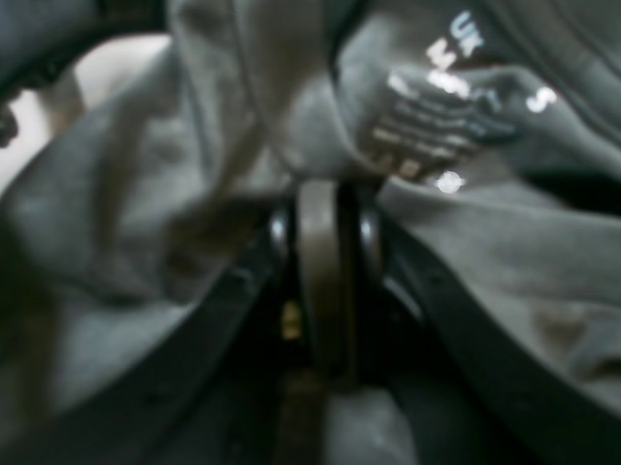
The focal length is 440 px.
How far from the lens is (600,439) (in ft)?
0.15

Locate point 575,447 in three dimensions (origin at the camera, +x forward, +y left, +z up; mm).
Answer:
(45, -29, -23)

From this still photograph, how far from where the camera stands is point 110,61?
0.606ft

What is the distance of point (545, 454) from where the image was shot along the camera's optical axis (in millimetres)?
44

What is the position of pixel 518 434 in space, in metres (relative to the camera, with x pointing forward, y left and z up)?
(0.047, -0.023, -0.023)

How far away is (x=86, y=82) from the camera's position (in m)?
0.19

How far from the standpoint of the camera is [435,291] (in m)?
0.08

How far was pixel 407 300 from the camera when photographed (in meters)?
0.08

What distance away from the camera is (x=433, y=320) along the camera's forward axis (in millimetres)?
69

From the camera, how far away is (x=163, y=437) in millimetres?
51

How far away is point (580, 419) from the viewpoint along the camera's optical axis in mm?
49
